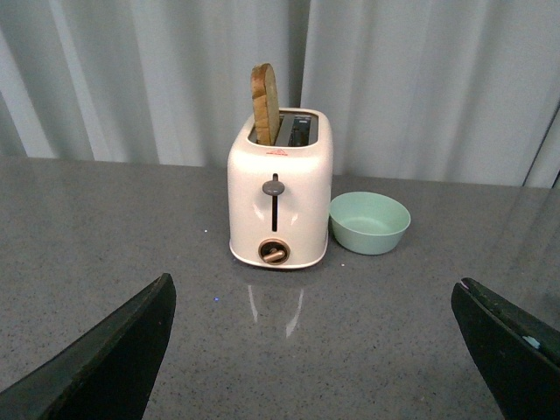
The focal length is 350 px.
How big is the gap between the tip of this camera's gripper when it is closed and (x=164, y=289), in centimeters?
4.1

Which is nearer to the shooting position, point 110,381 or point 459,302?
point 110,381

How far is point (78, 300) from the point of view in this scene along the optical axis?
0.419 m

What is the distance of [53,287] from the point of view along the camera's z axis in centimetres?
43.8

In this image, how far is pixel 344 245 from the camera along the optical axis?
0.510 metres

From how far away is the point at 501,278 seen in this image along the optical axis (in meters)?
0.467

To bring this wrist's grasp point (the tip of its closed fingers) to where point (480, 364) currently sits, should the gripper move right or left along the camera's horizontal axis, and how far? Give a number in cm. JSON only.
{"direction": "right", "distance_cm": 4.3}

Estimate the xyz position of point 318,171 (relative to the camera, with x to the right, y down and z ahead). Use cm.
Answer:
(4.3, -4.9, 39.0)

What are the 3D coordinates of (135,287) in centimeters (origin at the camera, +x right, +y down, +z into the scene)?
(-18.3, 9.2, 44.0)

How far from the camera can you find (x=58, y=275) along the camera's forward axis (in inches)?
18.00

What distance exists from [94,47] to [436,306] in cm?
70.5

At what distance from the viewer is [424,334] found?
0.384m

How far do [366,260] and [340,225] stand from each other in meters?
0.063

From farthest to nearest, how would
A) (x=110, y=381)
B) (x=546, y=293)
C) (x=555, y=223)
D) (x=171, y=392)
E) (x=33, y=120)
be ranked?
1. (x=33, y=120)
2. (x=555, y=223)
3. (x=546, y=293)
4. (x=171, y=392)
5. (x=110, y=381)

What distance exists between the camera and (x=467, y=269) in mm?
482

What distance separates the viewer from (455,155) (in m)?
0.703

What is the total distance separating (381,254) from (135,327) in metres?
0.469

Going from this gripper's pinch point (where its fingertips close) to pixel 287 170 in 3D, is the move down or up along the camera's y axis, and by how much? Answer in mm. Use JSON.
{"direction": "up", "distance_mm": 70}

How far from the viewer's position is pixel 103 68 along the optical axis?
658 mm

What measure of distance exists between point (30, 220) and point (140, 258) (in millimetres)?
240

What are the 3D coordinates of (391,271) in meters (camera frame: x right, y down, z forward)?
(0.153, 0.077, 0.475)

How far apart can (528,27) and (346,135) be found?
33.7 centimetres

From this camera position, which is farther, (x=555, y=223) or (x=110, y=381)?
(x=555, y=223)

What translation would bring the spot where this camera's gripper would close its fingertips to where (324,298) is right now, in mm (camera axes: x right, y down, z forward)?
(46, 82, 329)

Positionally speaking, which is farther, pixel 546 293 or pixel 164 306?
pixel 546 293

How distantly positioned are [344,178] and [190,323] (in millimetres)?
462

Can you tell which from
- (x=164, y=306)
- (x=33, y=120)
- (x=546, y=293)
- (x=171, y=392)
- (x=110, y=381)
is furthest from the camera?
(x=33, y=120)
